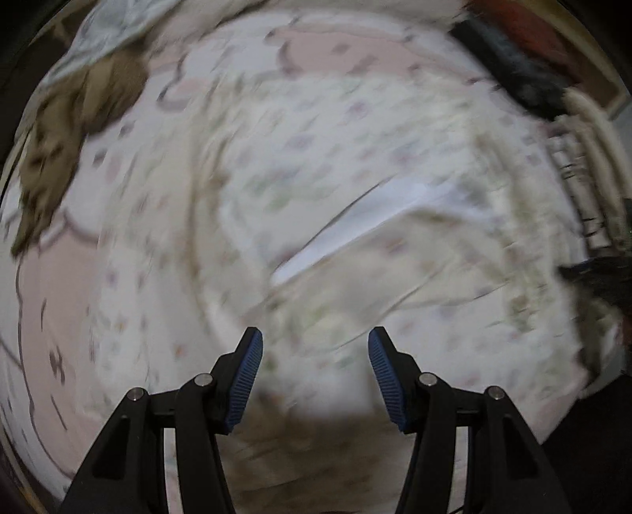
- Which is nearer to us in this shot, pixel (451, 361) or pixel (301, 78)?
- pixel (451, 361)
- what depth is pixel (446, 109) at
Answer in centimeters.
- around 24.5 centimeters
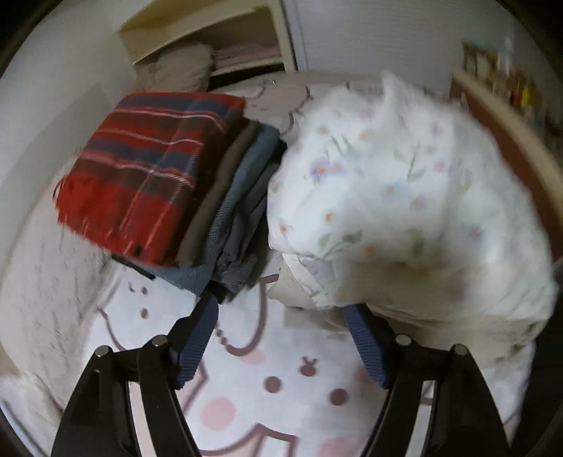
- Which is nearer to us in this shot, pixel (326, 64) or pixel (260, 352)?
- pixel (260, 352)
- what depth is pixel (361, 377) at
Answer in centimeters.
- around 23.6 centimeters
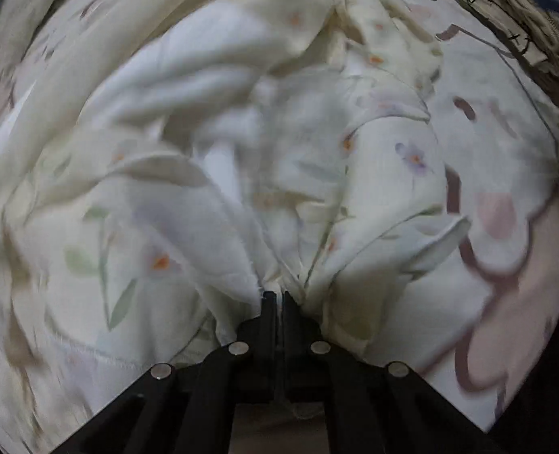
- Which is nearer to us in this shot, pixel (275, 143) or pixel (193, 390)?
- pixel (193, 390)
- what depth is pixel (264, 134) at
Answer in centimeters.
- around 13.0 centimeters
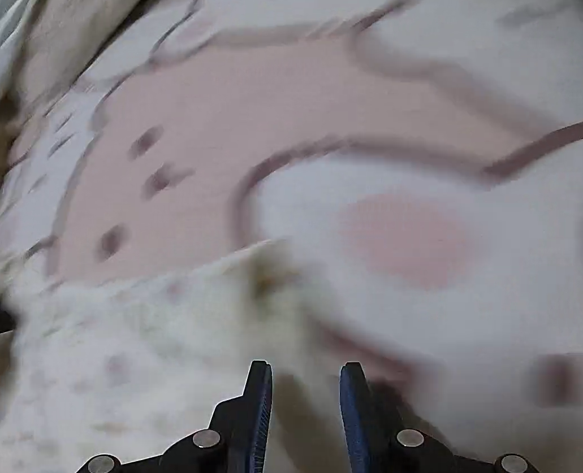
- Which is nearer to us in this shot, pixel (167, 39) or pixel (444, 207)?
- pixel (444, 207)
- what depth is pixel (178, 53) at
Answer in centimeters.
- around 31.4 centimeters
